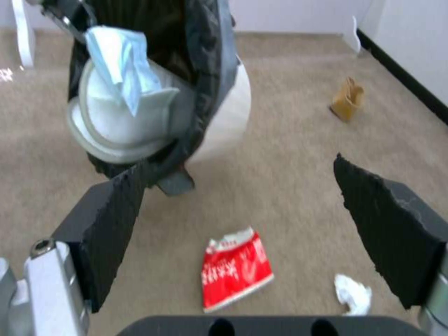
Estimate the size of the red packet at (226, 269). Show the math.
Physical size ≈ 15.1 cm
Edges: (202, 279), (266, 255)
Size in the image = sqrt((266 - 202)^2 + (279 - 255)^2) = 68 px
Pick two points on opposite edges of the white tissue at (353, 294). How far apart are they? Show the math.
Physical size ≈ 7.6 cm
Edges: (336, 294), (371, 294)
Size in the image = 371 - 336 = 35 px
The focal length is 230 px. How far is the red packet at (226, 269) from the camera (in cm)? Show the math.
Distance = focal length * physical size / size in the image = 230 * 15.1 / 68 = 51.1 cm
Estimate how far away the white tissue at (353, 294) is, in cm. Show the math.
Distance = focal length * physical size / size in the image = 230 * 7.6 / 35 = 49.9 cm
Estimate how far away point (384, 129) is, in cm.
97.7
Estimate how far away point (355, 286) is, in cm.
51.7
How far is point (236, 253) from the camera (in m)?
0.488
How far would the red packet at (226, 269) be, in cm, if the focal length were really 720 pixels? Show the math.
Distance = focal length * physical size / size in the image = 720 * 15.1 / 68 = 159.9 cm
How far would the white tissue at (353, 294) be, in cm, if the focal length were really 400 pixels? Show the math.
Distance = focal length * physical size / size in the image = 400 * 7.6 / 35 = 86.9 cm
